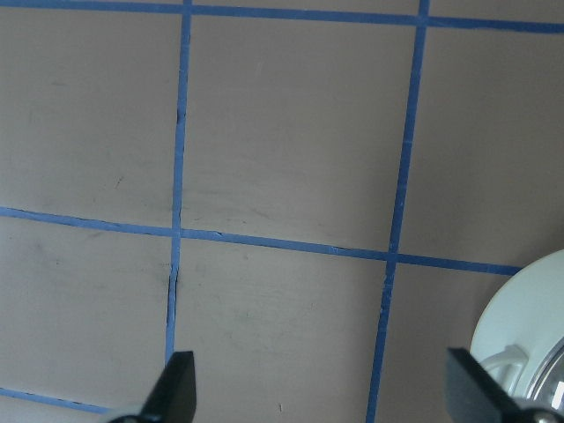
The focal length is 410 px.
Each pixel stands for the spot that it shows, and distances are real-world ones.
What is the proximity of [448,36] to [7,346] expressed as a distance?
627 mm

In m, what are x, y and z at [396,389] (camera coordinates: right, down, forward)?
(0.122, 0.199, 0.452)

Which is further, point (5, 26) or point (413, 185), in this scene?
point (5, 26)

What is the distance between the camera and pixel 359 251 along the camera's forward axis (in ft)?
1.44

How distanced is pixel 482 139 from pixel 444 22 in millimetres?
120

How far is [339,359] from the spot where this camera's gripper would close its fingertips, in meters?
0.32

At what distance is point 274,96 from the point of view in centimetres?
42.7

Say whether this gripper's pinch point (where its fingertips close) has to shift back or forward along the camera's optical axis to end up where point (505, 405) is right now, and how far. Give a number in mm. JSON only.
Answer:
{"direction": "back", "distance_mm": 51}

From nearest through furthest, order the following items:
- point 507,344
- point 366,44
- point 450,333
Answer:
1. point 507,344
2. point 366,44
3. point 450,333

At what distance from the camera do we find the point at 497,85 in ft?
1.30

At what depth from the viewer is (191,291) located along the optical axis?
0.47 metres

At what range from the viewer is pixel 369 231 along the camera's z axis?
43.3 cm

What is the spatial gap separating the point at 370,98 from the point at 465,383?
0.34 metres

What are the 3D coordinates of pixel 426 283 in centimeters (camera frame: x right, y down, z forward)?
(15.0, 7.7, 43.2)

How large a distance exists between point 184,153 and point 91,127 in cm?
11.3

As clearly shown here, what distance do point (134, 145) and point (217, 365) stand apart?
270 millimetres

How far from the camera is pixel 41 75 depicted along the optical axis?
45.9 centimetres

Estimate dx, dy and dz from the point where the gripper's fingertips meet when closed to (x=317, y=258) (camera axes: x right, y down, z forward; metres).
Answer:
(0.023, -0.006, 0.284)

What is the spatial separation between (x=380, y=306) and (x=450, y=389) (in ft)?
1.01

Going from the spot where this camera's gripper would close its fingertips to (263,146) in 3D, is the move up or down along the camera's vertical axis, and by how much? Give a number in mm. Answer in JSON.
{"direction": "up", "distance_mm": 127}

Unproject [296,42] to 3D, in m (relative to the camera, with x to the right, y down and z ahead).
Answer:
(0.011, -0.172, 0.417)

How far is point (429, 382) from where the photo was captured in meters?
0.45

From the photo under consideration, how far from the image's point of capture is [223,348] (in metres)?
0.47

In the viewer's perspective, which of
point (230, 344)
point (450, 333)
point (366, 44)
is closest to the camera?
point (366, 44)

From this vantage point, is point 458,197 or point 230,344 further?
point 230,344

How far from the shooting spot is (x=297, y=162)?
0.43 metres
